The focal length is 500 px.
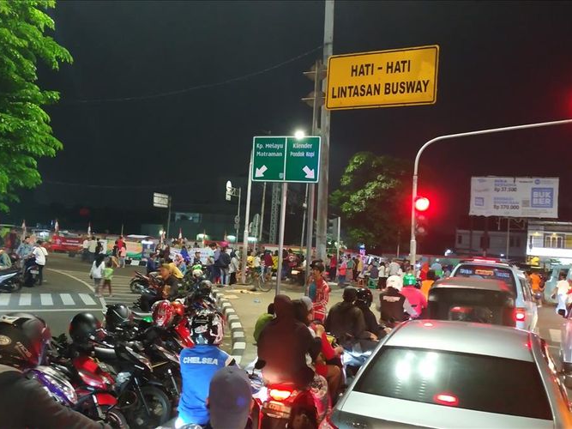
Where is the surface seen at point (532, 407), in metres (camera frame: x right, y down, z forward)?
(1.54, 1.20, 3.15)

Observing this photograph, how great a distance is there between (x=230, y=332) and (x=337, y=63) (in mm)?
6388

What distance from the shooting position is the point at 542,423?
118 inches

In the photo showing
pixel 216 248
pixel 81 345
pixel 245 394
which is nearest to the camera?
pixel 245 394

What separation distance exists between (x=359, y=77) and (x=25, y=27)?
603 centimetres

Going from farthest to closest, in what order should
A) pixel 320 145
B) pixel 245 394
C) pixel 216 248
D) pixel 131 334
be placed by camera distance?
pixel 216 248 → pixel 320 145 → pixel 131 334 → pixel 245 394

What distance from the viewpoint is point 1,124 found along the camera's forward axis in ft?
28.1

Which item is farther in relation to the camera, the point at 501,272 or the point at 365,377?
the point at 501,272

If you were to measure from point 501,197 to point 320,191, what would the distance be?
33.5m

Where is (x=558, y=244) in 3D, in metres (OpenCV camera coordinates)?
(26.78, 2.91, 49.60)

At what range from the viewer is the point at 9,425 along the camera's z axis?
214cm

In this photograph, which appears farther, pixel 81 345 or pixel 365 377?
pixel 81 345

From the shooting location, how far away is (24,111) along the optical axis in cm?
926

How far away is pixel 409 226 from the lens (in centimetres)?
3304

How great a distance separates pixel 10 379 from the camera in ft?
7.09

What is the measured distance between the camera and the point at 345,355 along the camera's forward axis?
6.36m

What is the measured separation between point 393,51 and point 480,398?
19.8ft

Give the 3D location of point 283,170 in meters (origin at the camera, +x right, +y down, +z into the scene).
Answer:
(-0.04, -0.75, 8.53)

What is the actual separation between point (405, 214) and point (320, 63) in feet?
82.6

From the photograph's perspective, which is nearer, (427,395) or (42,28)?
(427,395)

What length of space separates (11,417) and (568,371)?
4.80 metres

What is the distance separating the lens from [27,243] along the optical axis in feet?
72.3

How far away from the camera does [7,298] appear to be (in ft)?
49.8
